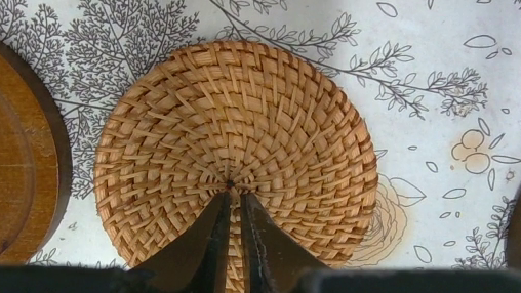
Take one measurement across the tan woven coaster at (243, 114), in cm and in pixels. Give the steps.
Real span ≈ 10.4 cm
Edges: (112, 114), (364, 230)
Span in the image = √((364 - 112)² + (230 - 114)²) = 277 px
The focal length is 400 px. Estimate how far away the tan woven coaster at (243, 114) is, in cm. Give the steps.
Distance = focal length × real span / span in the image = 400 × 10.4 / 277 = 15.0 cm
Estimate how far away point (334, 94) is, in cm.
14.3
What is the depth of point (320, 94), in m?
0.143
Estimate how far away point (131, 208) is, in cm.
15.3
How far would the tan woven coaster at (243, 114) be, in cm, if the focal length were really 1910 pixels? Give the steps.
Distance = focal length × real span / span in the image = 1910 × 10.4 / 277 = 71.7 cm
